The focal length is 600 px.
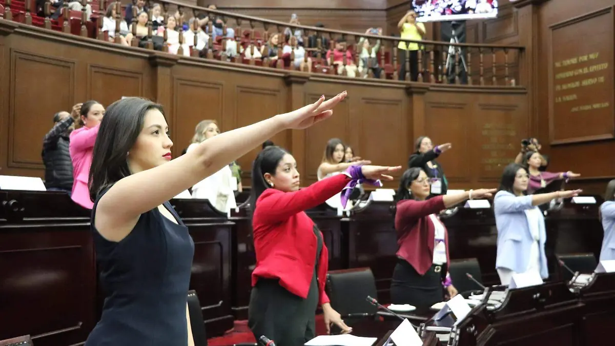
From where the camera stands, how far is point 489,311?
255 cm

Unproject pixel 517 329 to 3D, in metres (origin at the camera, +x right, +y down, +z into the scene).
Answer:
(0.95, 0.70, 2.71)

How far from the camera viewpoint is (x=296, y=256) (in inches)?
91.7

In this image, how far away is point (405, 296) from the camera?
3.36 metres

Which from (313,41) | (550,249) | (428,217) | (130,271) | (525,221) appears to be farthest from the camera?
(313,41)

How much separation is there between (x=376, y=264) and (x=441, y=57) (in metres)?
5.05

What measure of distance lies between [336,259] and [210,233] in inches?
58.8

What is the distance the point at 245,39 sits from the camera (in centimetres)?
830

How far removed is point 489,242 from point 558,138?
3164mm

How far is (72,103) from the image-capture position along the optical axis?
6.23 meters

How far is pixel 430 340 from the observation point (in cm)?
185

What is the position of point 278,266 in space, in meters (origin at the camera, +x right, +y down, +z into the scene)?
(-0.11, 0.35, 2.28)

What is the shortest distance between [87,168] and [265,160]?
60.6 inches

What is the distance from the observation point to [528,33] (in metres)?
9.08

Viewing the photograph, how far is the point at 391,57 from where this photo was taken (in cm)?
927

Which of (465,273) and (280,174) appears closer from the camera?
(280,174)

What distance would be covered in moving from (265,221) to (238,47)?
5729mm

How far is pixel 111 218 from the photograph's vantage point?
114cm

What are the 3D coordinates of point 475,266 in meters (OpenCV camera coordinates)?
(1.13, 0.63, 4.07)

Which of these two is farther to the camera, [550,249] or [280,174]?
[550,249]

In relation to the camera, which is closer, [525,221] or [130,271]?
[130,271]

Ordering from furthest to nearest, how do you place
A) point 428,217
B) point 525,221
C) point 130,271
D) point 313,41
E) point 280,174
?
point 313,41 > point 525,221 > point 428,217 > point 280,174 > point 130,271

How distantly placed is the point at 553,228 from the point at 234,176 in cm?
353
